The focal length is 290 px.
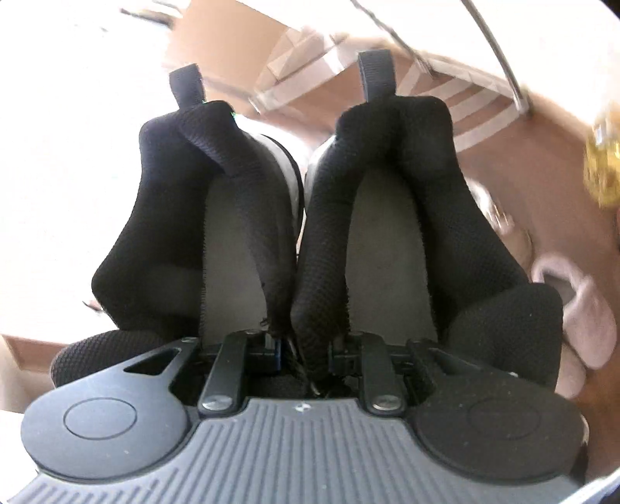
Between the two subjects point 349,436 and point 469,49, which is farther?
point 469,49

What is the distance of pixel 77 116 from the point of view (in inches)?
95.93

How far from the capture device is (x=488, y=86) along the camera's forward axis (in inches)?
22.45

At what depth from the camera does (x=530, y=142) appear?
496mm

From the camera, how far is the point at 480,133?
1.992 ft

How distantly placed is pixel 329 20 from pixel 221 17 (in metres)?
0.619

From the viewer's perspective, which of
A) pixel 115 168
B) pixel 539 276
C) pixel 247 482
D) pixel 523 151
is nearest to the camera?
pixel 247 482

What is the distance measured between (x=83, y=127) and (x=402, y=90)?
361.3 cm

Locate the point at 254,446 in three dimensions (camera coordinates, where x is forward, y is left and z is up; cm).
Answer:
(4.5, 0.9, -3.6)

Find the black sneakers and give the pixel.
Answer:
(310, 217)

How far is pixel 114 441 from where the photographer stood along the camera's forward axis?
0.038 metres

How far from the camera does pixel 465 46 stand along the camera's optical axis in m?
0.530

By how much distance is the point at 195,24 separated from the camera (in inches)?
44.39

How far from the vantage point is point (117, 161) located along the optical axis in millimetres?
2920

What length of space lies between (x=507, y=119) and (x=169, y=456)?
2.738ft

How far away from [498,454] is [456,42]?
0.876 metres

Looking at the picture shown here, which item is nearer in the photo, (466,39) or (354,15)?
(466,39)

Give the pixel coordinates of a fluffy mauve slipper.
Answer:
(581,310)

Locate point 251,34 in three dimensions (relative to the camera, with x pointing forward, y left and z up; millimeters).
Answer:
(1266, 283, 1224)
